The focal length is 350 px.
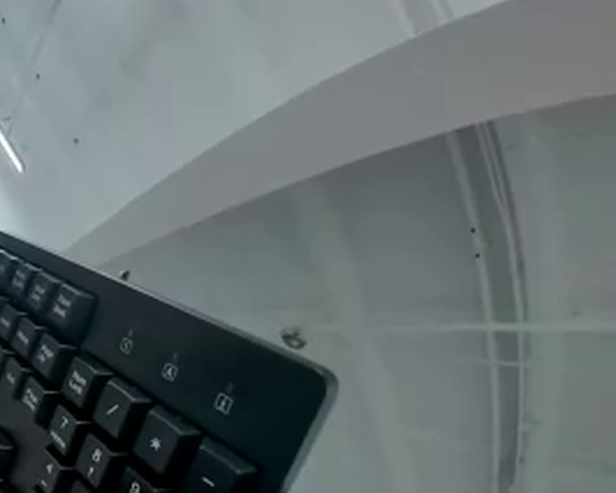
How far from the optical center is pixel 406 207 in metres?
2.501

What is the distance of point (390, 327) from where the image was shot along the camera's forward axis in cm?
302.9

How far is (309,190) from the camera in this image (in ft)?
9.155

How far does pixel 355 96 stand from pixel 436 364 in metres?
2.599

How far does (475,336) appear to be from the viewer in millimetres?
2663

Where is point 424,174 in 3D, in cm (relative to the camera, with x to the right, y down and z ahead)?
(73.2, -45.2, 233.2)

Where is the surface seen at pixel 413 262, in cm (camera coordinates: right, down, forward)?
(76.1, 10.2, 266.5)

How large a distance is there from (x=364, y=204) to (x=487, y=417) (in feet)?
6.954

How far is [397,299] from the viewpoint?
9.403 ft

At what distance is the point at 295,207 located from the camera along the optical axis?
2.915 metres

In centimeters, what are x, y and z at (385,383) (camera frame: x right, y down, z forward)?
(79.8, 126.7, 333.3)

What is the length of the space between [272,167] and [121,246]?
1.296 m

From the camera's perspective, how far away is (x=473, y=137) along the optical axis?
1.969 metres

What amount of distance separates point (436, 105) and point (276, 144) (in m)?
0.474

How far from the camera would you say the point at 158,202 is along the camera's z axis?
1567 millimetres

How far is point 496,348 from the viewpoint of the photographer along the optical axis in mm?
2560

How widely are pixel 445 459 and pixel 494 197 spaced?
278.0 cm
